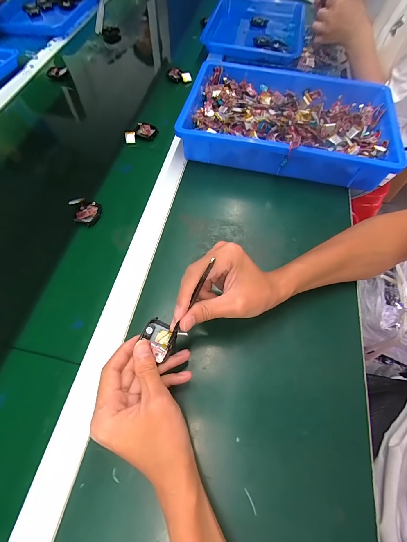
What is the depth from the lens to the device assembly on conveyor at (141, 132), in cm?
50.3
